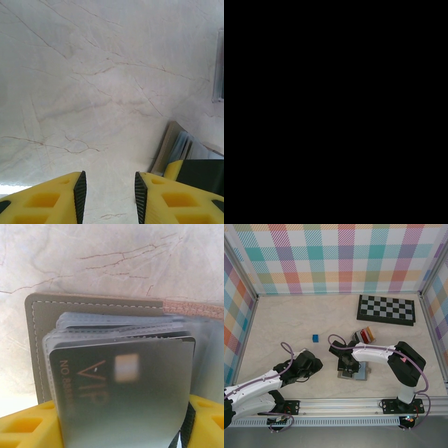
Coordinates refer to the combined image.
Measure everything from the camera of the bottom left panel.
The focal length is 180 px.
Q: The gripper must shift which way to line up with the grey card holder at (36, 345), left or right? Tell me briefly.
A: From the hand's current position, the grey card holder at (36, 345) is to the left.
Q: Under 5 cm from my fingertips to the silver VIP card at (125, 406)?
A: yes
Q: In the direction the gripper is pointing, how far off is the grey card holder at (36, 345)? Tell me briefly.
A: The axial distance from the jaws to the grey card holder at (36, 345) is 0.8 cm.
